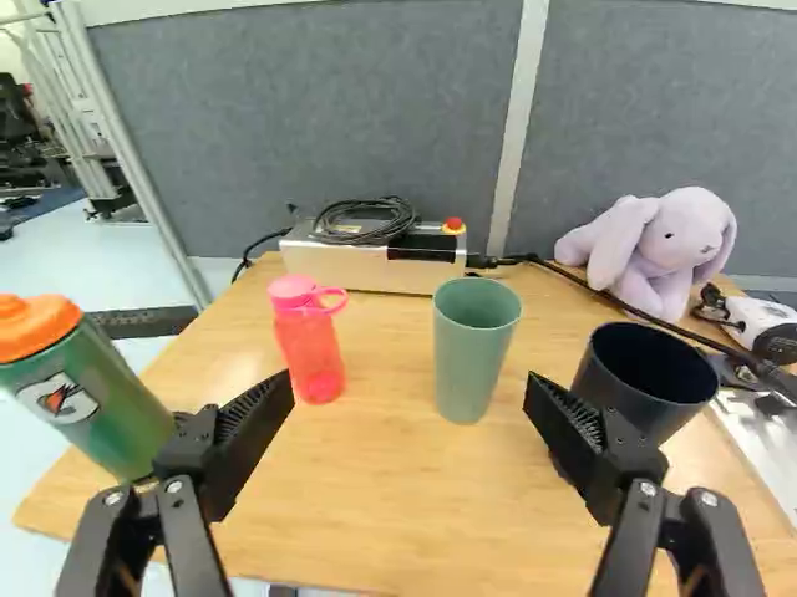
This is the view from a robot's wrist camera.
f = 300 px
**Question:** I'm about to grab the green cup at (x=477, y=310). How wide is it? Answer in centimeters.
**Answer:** 6.7 cm

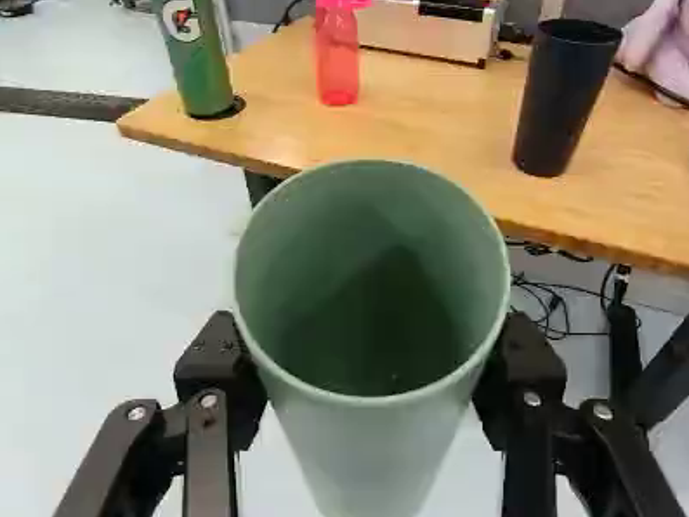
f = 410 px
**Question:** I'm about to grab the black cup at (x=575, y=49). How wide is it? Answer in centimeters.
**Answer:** 7.1 cm

